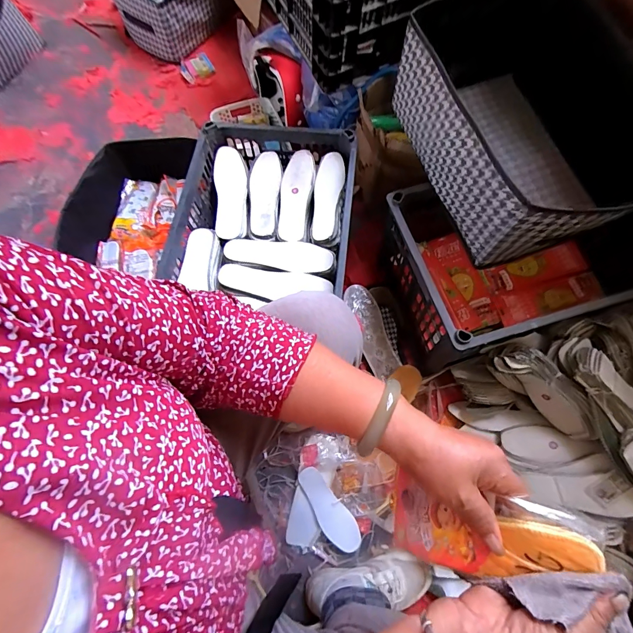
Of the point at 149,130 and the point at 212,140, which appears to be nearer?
the point at 212,140

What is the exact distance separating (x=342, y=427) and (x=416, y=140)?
1.983 feet

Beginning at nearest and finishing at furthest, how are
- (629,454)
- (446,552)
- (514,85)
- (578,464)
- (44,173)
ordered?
(446,552)
(629,454)
(578,464)
(514,85)
(44,173)

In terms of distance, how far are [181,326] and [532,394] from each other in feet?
2.255

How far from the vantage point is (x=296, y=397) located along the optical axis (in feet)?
1.039

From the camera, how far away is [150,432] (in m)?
0.248

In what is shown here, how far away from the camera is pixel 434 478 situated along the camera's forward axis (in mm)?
280

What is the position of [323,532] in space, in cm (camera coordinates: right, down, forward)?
(1.3, 44.0, 71.9)

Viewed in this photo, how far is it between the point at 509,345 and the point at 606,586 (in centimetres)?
50.3

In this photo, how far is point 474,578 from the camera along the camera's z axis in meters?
0.289

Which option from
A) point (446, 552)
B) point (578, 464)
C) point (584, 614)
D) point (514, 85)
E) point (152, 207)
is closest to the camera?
point (584, 614)

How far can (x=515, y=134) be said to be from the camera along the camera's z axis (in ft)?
2.434

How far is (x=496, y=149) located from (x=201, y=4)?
4.065 feet

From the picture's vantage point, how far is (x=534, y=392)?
696 millimetres

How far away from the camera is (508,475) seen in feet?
0.909

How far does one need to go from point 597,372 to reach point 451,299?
30.4 cm

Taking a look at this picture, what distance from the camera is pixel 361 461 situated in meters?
0.754

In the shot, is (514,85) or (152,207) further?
(152,207)

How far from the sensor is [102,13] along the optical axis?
1537 mm

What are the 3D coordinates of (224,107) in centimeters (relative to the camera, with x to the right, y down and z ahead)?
(-28.2, -63.7, 109.4)

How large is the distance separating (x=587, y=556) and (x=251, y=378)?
29.2 centimetres

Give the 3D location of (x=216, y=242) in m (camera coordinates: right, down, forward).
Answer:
(-0.211, -0.156, 0.752)

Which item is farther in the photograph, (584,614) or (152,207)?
(152,207)
